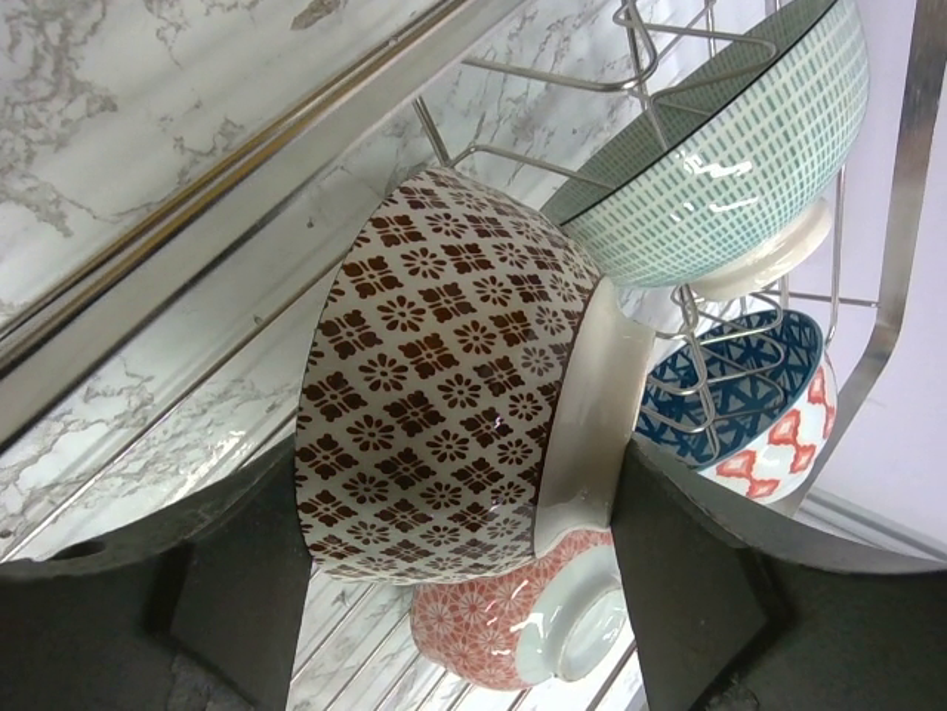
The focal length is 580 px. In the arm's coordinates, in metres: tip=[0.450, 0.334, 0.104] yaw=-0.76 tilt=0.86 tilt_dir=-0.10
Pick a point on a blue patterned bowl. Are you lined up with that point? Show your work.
Blue patterned bowl: at (767, 134)
Going straight down, the gripper lands at: (463, 437)
Offset right in the picture ~ 0.065 m
Offset up in the picture ~ 0.073 m
Picture right, in the arm's axes = (cos(yaw), sin(yaw)) = (cos(-0.76), sin(-0.76)) = (0.725, -0.689)
Picture up, in the arm's axes = (-sin(yaw), cos(yaw)) = (0.689, 0.725)
Move = offset right * picture right + offset up * picture up = 0.065 * (0.725, -0.689) + 0.073 * (0.689, 0.725) = (0.097, 0.008) m
New position = tip + move = (0.450, 0.334) + (0.097, 0.008) = (0.547, 0.342) m
Distance to move = sqrt(0.097**2 + 0.008**2) = 0.097 m
Lined up (within 0.02 m)? 0.097 >= 0.02, so no
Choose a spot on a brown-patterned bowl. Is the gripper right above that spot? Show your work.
Brown-patterned bowl: at (438, 399)
Going straight down, the gripper lands at: (463, 437)
Offset right in the picture ~ -0.028 m
Offset up in the picture ~ 0.029 m
Picture right, in the arm's axes = (cos(yaw), sin(yaw)) = (cos(-0.76), sin(-0.76)) = (0.725, -0.689)
Picture up, in the arm's axes = (-sin(yaw), cos(yaw)) = (0.689, 0.725)
Move = offset right * picture right + offset up * picture up = -0.028 * (0.725, -0.689) + 0.029 * (0.689, 0.725) = (0.000, 0.040) m
New position = tip + move = (0.450, 0.334) + (0.000, 0.040) = (0.450, 0.374) m
Distance to move = sqrt(0.000**2 + 0.040**2) = 0.040 m
Lined up (within 0.02 m)? 0.040 >= 0.02, so no
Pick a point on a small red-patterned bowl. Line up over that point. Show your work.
Small red-patterned bowl: at (537, 622)
Going straight down, the gripper lands at: (463, 437)
Offset right in the picture ~ 0.054 m
Offset up in the picture ~ -0.115 m
Picture right, in the arm's axes = (cos(yaw), sin(yaw)) = (cos(-0.76), sin(-0.76)) = (0.725, -0.689)
Picture up, in the arm's axes = (-sin(yaw), cos(yaw)) = (0.689, 0.725)
Move = offset right * picture right + offset up * picture up = 0.054 * (0.725, -0.689) + (-0.115) * (0.689, 0.725) = (-0.040, -0.121) m
New position = tip + move = (0.450, 0.334) + (-0.040, -0.121) = (0.410, 0.213) m
Distance to move = sqrt((-0.040)**2 + (-0.121)**2) = 0.127 m
Lined up to begin with (within 0.02 m)? 0.127 >= 0.02, so no
